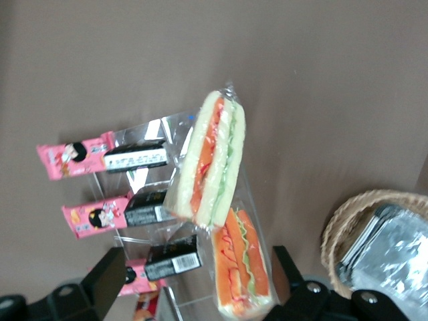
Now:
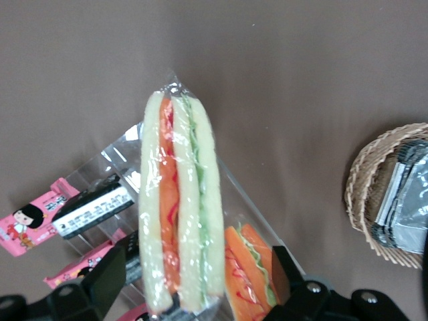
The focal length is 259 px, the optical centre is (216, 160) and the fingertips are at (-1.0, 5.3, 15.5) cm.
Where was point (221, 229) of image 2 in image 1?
[233, 190]
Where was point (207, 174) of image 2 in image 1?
[234, 154]
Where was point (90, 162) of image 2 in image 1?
[133, 129]
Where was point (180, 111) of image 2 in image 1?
[228, 109]
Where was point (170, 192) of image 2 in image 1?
[207, 155]
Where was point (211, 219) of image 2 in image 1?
[229, 181]
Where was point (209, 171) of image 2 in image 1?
[236, 152]
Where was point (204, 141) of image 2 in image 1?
[238, 133]
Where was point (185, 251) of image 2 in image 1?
[208, 189]
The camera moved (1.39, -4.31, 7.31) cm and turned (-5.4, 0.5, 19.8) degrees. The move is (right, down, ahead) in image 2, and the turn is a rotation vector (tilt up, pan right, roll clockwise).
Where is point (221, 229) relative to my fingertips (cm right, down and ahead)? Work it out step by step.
Same point in image 1: (233, 190)
Lens distortion: small
Without the rotation = (233, 190) rotated by (5.4, -0.5, -19.8) degrees = (236, 159)
Parallax in y = 159 - 229 = -70 px
Pixels from centre = 159 - 160 = -1 px
Depth = (focal length * move down - pixels from centre * move ahead) / parallax = (259 * (-4.31) - (-1) * 7.31) / (-70) = (-1116.29 - (-7.31)) / (-70) = -1108.98 / (-70) = 15.8 cm
Right of the camera = (x - centre x) * depth / focal length = (221 - 216) * 15.8 / 259 = 0.3 cm
Down from the camera = (y - centre y) * depth / focal length = (229 - 160) * 15.8 / 259 = 4.2 cm
From the fingertips = (right, down, depth) - fingertips = (0.3, 4.2, 15.8) - (-1.0, 5.3, 15.5) = (1.3, -1.1, 0.3) cm
If I closed now, would that point be between the fingertips? maybe
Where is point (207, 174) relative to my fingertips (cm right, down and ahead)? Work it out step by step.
Same point in image 1: (234, 154)
Lens distortion: small
Without the rotation = (234, 154) rotated by (5.4, -0.5, -19.8) degrees = (225, 125)
Parallax in y = 125 - 174 = -49 px
Pixels from centre = 125 - 160 = -35 px
Depth = (focal length * move down - pixels from centre * move ahead) / parallax = (259 * (-4.31) - (-35) * 7.31) / (-49) = (-1116.29 - (-255.85)) / (-49) = -860.44 / (-49) = 17.6 cm
Right of the camera = (x - centre x) * depth / focal length = (207 - 216) * 17.6 / 259 = -0.6 cm
Down from the camera = (y - centre y) * depth / focal length = (174 - 160) * 17.6 / 259 = 1.0 cm
From the fingertips = (right, down, depth) - fingertips = (-0.6, 1.0, 17.6) - (-1.0, 5.3, 15.5) = (0.4, -4.3, 2.1) cm
If I closed now, would that point be between the fingertips? no
